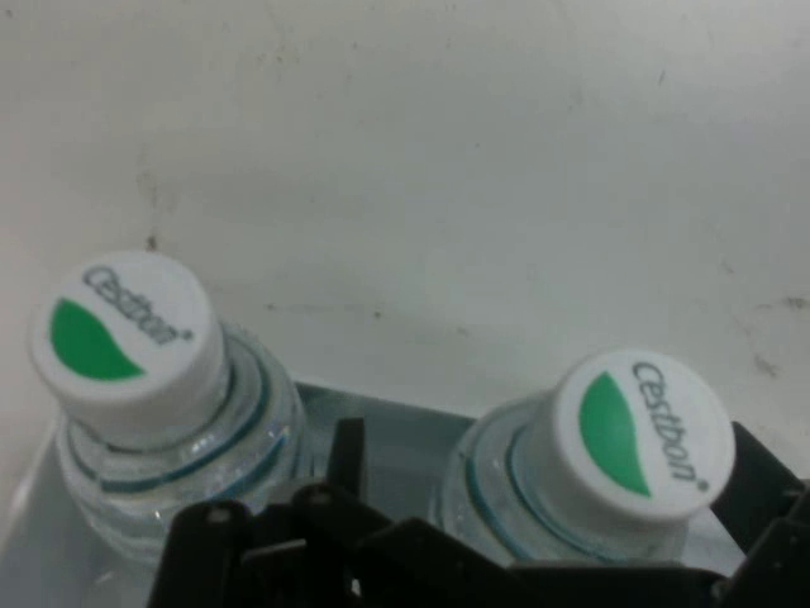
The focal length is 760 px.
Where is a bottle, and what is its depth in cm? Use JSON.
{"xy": [184, 414], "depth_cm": 13.9}
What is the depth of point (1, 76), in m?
0.396
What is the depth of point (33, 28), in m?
0.412
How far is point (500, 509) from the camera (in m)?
0.150
